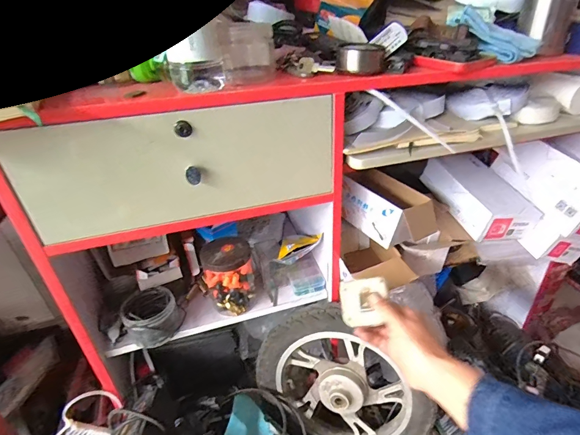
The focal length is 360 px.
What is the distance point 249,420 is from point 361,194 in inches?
18.58

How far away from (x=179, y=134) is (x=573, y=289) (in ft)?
4.586

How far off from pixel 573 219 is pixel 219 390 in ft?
2.778

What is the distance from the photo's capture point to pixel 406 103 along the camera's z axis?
0.580 meters

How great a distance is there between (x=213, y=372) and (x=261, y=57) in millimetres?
717

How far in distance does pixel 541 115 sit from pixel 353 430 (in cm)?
70.8

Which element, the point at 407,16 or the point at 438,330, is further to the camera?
the point at 438,330

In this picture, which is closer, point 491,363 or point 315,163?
point 315,163

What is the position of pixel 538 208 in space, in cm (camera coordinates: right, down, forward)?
(50.7, -1.9, 69.5)

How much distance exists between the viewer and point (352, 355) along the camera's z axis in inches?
26.59

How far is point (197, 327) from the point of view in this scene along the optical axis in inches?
25.46

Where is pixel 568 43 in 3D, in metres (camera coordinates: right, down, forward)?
(0.489, -0.306, 0.592)

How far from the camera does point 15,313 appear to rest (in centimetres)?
108.2

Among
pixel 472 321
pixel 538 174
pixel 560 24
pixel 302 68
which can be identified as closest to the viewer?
pixel 302 68

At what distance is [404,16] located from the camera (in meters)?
0.697

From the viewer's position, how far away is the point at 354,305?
1.609ft

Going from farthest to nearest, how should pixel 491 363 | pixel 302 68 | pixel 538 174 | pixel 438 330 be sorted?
pixel 491 363 > pixel 438 330 > pixel 538 174 > pixel 302 68

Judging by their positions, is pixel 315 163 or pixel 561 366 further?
pixel 561 366

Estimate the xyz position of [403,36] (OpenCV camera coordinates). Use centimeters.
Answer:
(16.8, -26.6, 51.4)

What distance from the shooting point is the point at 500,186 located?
0.716 m

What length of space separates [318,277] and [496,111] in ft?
1.438

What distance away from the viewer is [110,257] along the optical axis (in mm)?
621

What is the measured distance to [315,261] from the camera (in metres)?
0.741
